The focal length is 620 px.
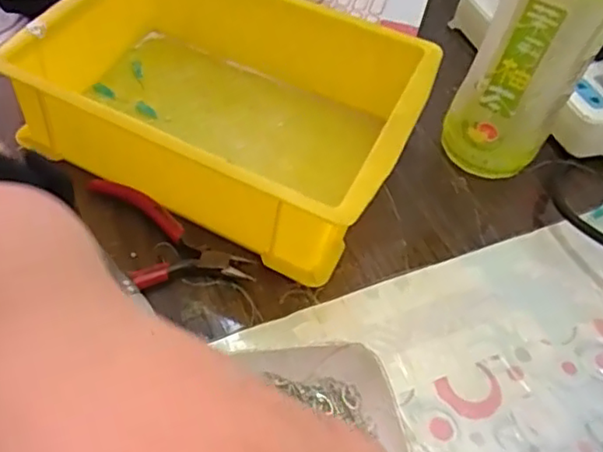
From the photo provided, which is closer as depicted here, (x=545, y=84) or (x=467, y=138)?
(x=545, y=84)

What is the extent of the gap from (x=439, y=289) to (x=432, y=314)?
0.77 inches

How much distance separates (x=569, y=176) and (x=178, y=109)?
28.8 cm

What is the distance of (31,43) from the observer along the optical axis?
370 millimetres

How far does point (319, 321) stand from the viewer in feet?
1.201

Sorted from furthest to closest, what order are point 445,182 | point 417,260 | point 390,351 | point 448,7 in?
point 448,7 > point 445,182 > point 417,260 > point 390,351

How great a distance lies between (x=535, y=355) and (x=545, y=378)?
13 mm

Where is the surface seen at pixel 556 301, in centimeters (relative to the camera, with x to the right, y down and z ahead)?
(15.2, 4.4, 40.1)

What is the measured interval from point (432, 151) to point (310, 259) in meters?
0.152

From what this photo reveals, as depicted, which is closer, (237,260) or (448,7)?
(237,260)

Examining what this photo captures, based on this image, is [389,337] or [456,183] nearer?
[389,337]

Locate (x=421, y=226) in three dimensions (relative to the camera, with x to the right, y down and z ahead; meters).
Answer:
(0.077, -0.001, 0.420)

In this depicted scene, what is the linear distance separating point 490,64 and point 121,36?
0.882ft

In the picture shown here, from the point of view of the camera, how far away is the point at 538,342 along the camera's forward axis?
1.252 feet

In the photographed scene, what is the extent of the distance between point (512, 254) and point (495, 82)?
0.111 m

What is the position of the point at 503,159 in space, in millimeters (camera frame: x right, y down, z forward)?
(135, -46, 439)

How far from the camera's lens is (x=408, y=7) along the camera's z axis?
0.563 meters

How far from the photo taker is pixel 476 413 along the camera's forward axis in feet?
1.139

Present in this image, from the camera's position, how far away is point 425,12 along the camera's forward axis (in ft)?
1.860

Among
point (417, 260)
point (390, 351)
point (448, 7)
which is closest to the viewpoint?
point (390, 351)

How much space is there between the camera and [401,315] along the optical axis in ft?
1.242

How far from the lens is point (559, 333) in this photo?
0.387 metres

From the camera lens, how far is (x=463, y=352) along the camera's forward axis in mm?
367
